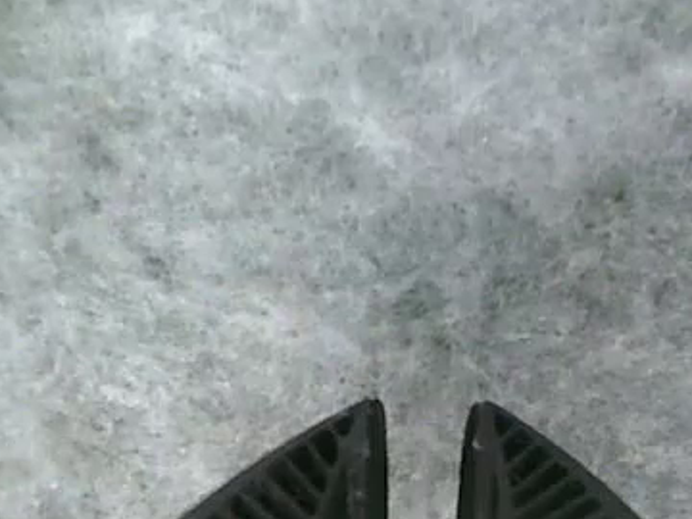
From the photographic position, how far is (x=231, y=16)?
0.435ft

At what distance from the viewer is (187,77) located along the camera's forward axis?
134mm

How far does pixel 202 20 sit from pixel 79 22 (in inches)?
0.70

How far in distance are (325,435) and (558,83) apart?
0.204 feet

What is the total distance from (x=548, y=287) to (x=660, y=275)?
0.018 metres

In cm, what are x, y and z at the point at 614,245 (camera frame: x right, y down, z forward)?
(4.1, -0.2, 13.1)

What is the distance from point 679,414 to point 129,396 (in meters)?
0.087

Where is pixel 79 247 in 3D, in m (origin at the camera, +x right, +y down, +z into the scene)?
(-0.040, -0.002, 0.138)

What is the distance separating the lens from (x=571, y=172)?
0.130 meters

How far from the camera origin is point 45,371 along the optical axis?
5.53 inches

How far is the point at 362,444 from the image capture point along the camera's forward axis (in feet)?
0.380

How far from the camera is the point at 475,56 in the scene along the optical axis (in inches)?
5.09

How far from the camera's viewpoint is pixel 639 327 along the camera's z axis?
0.433ft

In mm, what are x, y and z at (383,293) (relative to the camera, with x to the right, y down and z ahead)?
(6, 5, 135)

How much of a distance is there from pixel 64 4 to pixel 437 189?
0.199 ft

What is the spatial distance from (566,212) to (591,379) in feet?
0.088

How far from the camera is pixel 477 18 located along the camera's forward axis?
12.9cm

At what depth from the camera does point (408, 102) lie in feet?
0.430
